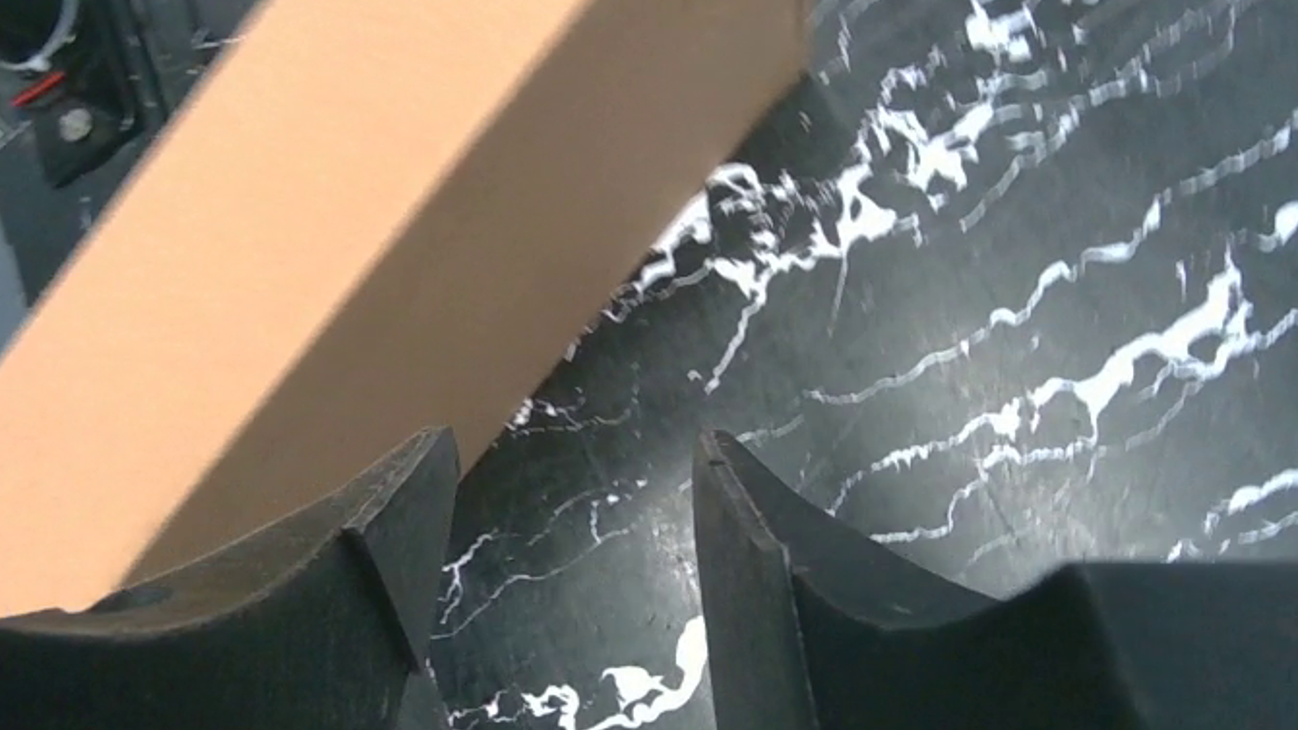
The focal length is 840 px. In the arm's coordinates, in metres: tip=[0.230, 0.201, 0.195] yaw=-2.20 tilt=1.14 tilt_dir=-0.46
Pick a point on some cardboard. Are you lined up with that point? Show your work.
Cardboard: at (522, 47)
Going straight down, the gripper lands at: (745, 499)
Error right in the picture ≈ -0.008 m
Error up in the picture ≈ 0.079 m
Picture right, in the arm's axes = (cos(yaw), sin(yaw)) = (cos(-2.20), sin(-2.20)) = (-0.589, -0.808)
Picture up, in the arm's axes = (-sin(yaw), cos(yaw)) = (0.808, -0.589)
Move = error right * picture right + error up * picture up = -0.008 * (-0.589, -0.808) + 0.079 * (0.808, -0.589) = (0.069, -0.040) m
Goal = tip + move = (0.230, 0.201) + (0.069, -0.040) = (0.299, 0.161) m
Length of the move = sqrt(0.069^2 + (-0.040)^2) = 0.080 m
Lined up (within 0.02 m)? 0.080 >= 0.02, so no
